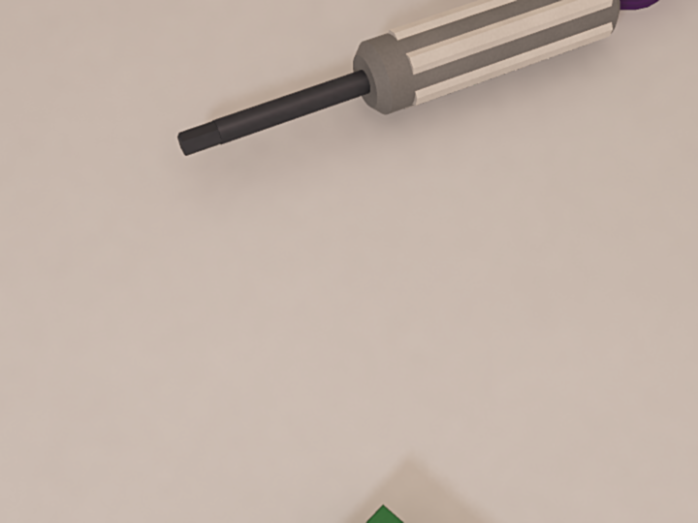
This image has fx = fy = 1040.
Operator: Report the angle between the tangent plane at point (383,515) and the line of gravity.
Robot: Approx. 88°
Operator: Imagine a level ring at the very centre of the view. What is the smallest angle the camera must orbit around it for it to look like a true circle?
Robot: Approx. 34°
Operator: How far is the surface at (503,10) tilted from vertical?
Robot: Approx. 85°
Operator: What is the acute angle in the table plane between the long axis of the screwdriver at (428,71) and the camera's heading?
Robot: Approx. 62°
